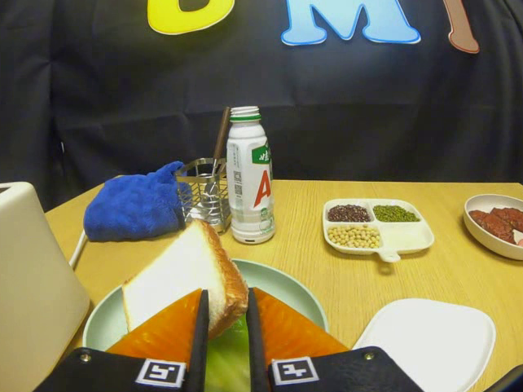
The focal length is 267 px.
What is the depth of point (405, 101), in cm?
53.3
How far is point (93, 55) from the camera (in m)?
0.745
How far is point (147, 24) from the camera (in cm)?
65.9
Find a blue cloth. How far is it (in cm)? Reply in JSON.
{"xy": [135, 206], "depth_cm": 41.8}
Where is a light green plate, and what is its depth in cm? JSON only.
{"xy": [291, 289], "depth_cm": 23.9}
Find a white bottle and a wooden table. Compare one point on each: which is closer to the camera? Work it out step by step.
White bottle: pixel (249, 176), depth ~ 34.8 cm
Wooden table: pixel (433, 274), depth ~ 23.9 cm
Compare the depths: 23.9 < 34.8
Answer: wooden table
